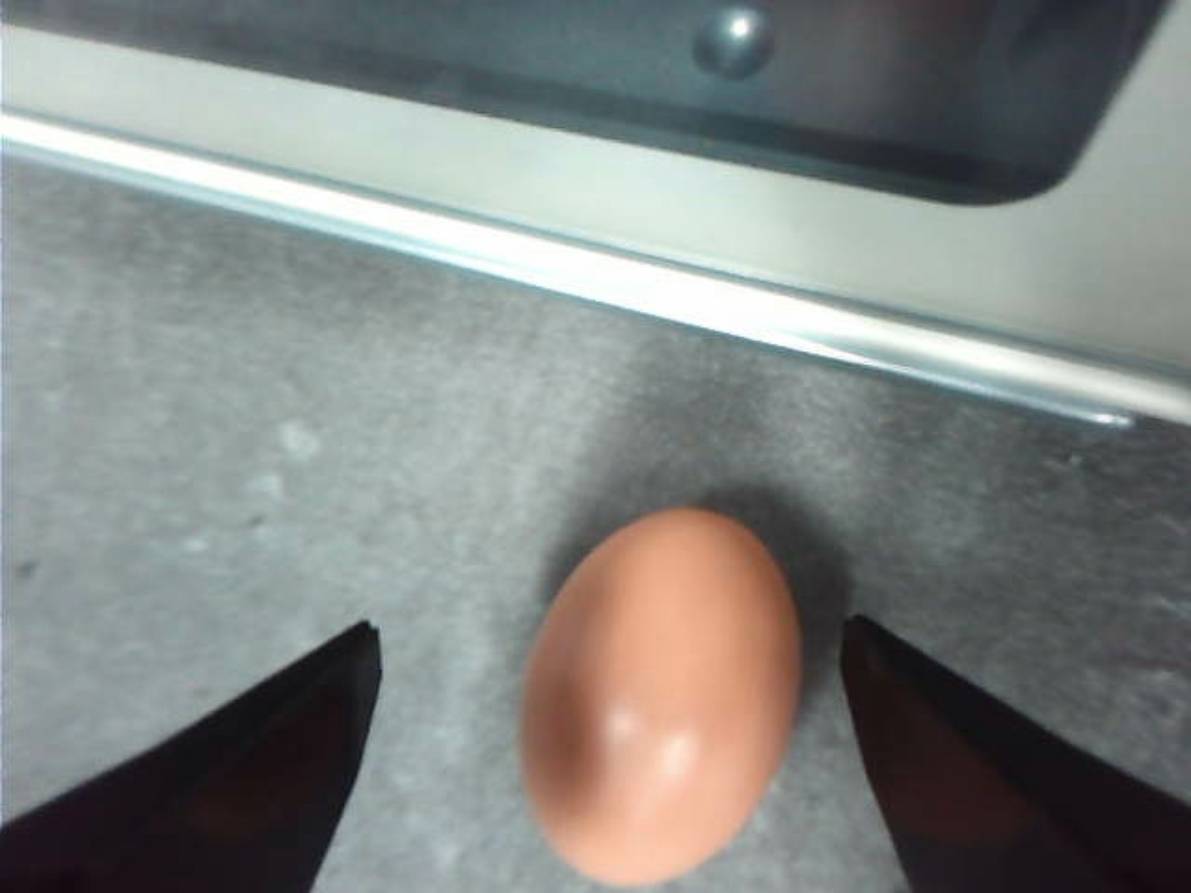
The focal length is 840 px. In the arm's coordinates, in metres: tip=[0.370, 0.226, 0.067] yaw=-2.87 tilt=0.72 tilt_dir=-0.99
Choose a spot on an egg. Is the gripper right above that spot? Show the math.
Egg: at (661, 694)
Spot straight below the gripper: (625, 648)
Offset right in the picture ~ 0.006 m
Offset up in the picture ~ -0.007 m
Picture right, in the arm's axes = (cos(yaw), sin(yaw)) = (cos(-2.87), sin(-2.87)) = (-0.963, -0.268)
Picture up, in the arm's axes = (-sin(yaw), cos(yaw)) = (0.268, -0.963)
Move = offset right * picture right + offset up * picture up = 0.006 * (-0.963, -0.268) + (-0.007) * (0.268, -0.963) = (-0.008, 0.005) m
Goal = tip + move = (0.370, 0.226) + (-0.008, 0.005) = (0.362, 0.231) m
Distance to move = sqrt((-0.008)**2 + 0.005**2) = 0.009 m
Lined up (within 0.02 m)? 0.009 < 0.02, so yes
